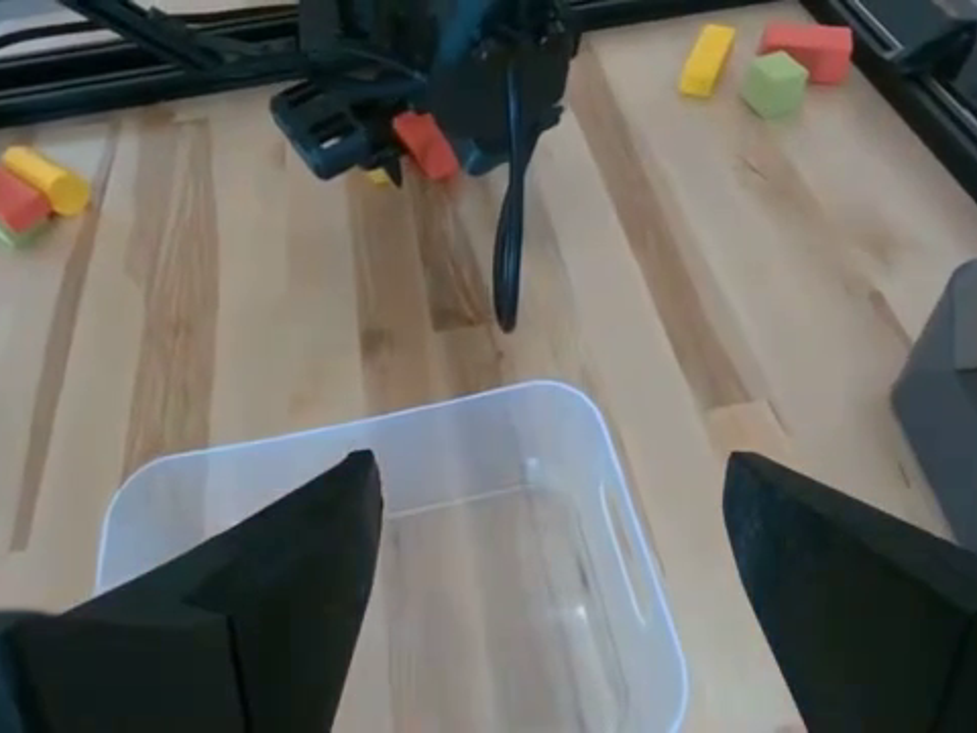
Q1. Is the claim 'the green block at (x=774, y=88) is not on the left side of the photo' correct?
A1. yes

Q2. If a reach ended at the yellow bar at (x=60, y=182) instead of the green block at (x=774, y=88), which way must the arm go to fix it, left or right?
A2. right

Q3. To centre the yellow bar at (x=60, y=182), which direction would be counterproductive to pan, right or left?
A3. right

